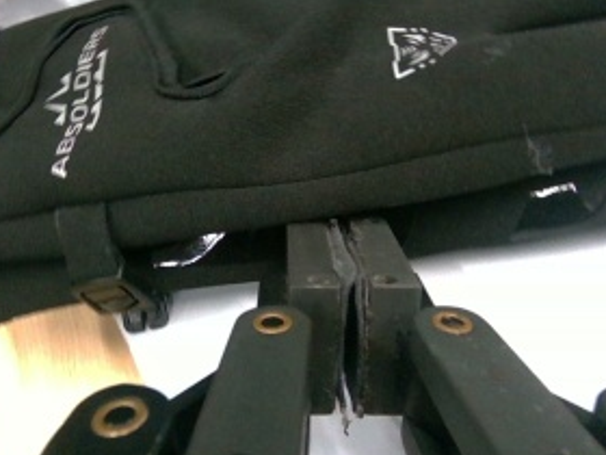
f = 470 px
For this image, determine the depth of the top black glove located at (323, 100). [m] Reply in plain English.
The depth at the top black glove located at (323, 100) is 0.11 meters.

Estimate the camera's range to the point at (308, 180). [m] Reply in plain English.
The point at (308, 180) has a depth from the camera of 0.10 meters.

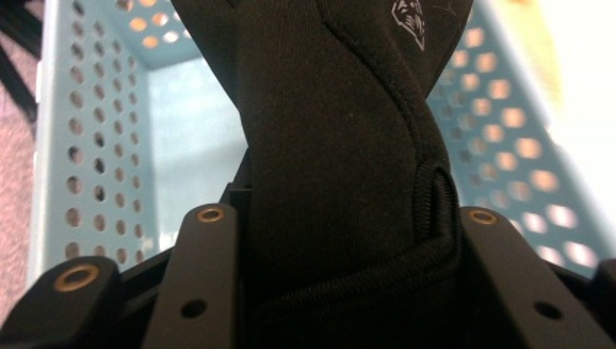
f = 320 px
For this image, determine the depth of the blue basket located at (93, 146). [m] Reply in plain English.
The depth at the blue basket located at (93, 146) is 0.16 meters.

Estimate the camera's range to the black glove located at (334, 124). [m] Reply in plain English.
The black glove located at (334, 124) has a depth from the camera of 0.07 meters.

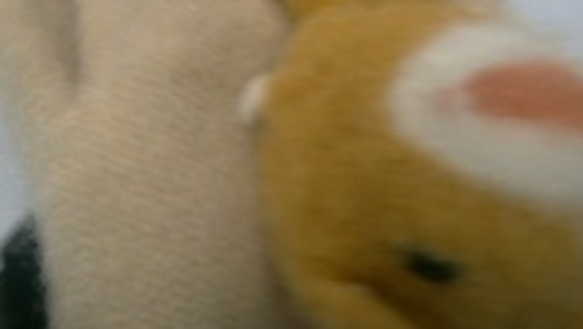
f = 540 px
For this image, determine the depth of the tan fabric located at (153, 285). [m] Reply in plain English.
The depth at the tan fabric located at (153, 285) is 0.08 meters.

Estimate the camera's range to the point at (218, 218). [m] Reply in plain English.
The point at (218, 218) has a depth from the camera of 0.08 meters.

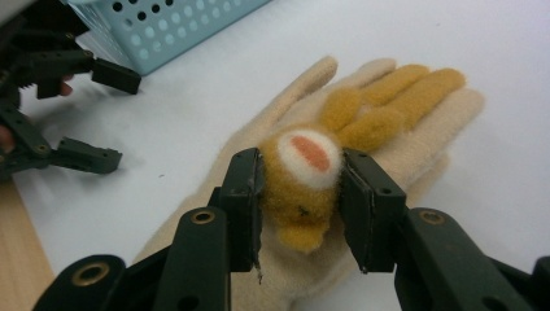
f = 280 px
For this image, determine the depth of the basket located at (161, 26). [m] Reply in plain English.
The depth at the basket located at (161, 26) is 0.27 meters.

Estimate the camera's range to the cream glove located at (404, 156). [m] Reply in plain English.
The cream glove located at (404, 156) has a depth from the camera of 0.11 meters.

